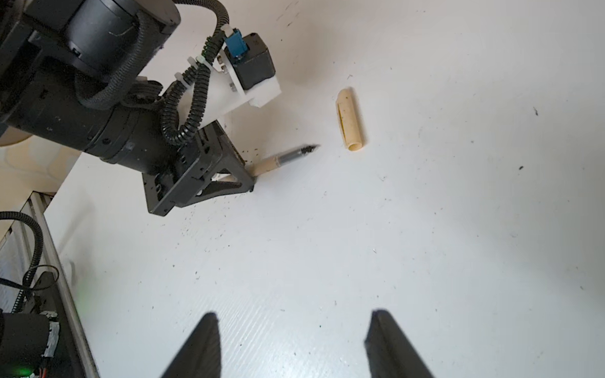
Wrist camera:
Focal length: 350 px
Q: Pixel (x=562, y=283) or pixel (x=24, y=360): which one is nearer the camera?
A: Pixel (x=562, y=283) is in front.
Q: Of pixel (x=222, y=283) and pixel (x=486, y=54), which lies nearer to the camera?
A: Pixel (x=486, y=54) is closest.
Q: How distant is pixel (x=486, y=54) from pixel (x=24, y=360), in cm?
A: It comes to 55.5 centimeters.
Q: Out of pixel (x=416, y=70) and pixel (x=36, y=114), which one is the farther away?
A: Pixel (x=416, y=70) is the farther one.
Q: From the camera's point of view, is pixel (x=66, y=143) more than 10 centimeters away?
A: Yes
Q: I need the actual distance from pixel (x=66, y=143) to pixel (x=416, y=70), not the on-screen one. (in cm)
A: roughly 27.5 centimeters
Q: Based on this photo, what's the distance between pixel (x=36, y=114) and pixel (x=222, y=283), in cm?
A: approx 20.8 centimeters
